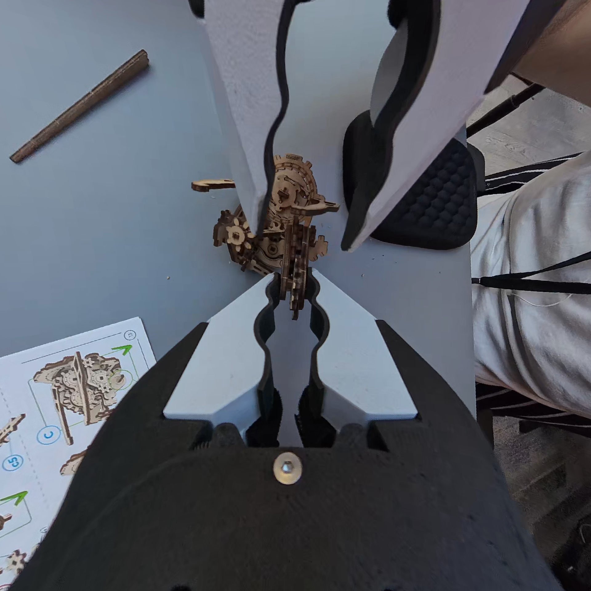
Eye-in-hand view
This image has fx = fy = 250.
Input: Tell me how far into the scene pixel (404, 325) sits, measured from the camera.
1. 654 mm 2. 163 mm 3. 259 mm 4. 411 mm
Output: 3
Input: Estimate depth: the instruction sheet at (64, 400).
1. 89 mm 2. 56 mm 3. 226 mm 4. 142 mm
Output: 4
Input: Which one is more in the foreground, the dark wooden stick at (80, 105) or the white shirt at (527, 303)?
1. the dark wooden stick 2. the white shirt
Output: 1
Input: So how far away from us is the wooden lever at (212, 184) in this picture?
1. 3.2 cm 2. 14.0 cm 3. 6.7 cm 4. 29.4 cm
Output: 2
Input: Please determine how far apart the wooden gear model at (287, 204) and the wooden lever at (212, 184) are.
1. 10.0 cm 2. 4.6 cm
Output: 2
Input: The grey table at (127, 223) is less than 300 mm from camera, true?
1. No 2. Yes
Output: 2
